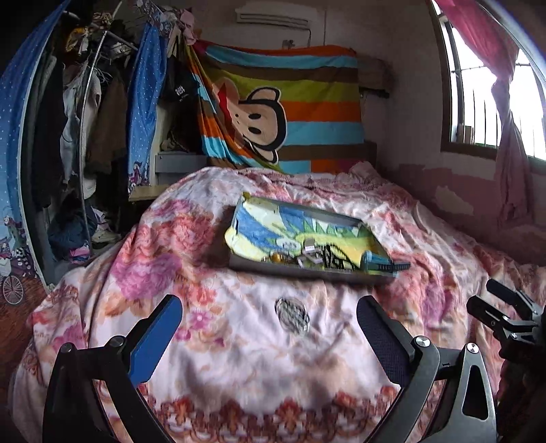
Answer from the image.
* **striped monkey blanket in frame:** YES.
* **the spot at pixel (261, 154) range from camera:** 1.550 metres.
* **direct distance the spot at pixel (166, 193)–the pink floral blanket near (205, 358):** 0.562 metres.
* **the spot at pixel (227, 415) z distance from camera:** 0.136 metres.
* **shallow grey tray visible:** YES.
